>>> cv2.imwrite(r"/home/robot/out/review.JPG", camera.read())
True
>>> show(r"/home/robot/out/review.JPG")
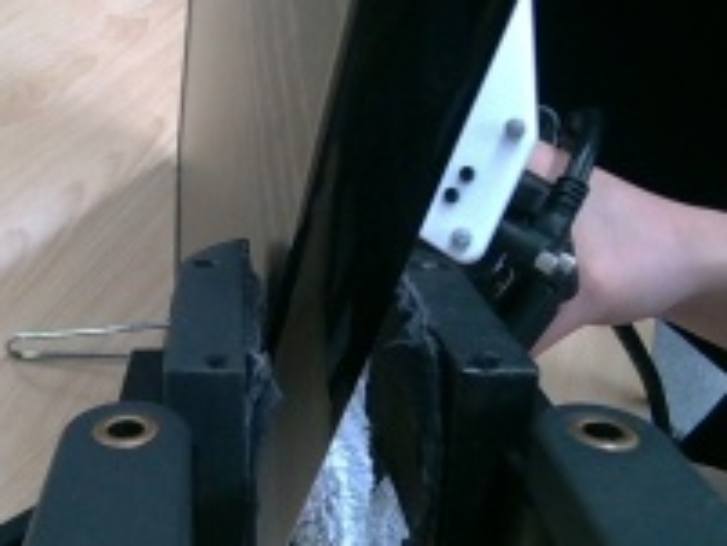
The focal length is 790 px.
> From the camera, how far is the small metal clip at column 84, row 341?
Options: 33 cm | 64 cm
33 cm
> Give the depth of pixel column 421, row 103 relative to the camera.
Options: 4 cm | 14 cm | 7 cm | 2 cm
7 cm
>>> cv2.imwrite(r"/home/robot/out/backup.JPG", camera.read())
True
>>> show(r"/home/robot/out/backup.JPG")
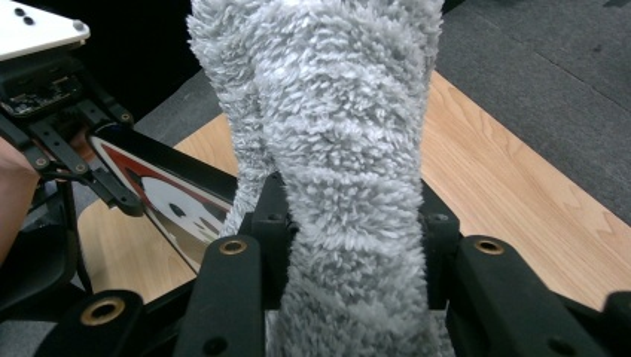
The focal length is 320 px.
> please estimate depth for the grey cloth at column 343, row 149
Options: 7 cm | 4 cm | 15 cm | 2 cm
7 cm
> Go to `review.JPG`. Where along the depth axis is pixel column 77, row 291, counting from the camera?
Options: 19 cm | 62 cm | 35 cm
35 cm
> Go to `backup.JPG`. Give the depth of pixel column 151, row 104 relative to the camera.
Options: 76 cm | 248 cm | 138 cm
138 cm
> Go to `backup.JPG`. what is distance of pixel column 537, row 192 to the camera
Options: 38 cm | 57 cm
38 cm
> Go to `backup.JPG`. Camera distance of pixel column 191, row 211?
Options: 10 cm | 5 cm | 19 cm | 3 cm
19 cm
